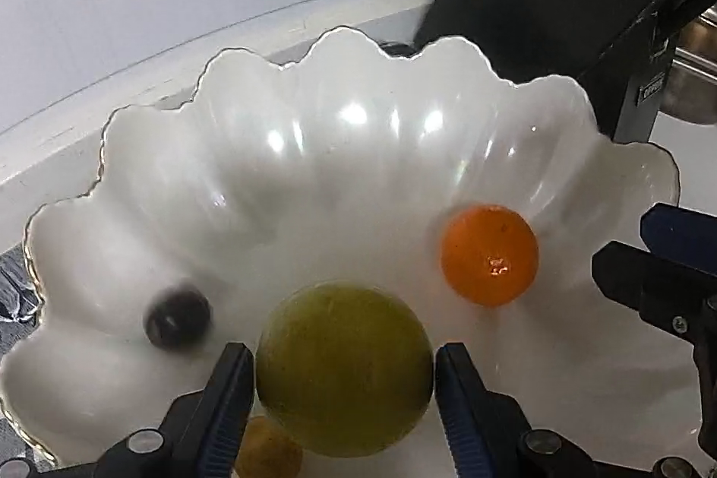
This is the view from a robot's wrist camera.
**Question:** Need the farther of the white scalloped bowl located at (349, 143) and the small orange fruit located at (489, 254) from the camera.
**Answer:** white scalloped bowl

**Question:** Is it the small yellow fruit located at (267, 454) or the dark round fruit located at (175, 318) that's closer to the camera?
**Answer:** small yellow fruit

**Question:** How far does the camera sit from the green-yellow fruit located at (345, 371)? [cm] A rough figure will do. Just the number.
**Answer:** 10

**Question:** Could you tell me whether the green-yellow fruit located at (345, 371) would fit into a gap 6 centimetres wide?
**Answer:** Yes

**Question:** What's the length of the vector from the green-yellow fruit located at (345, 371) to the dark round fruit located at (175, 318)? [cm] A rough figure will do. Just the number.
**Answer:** 12

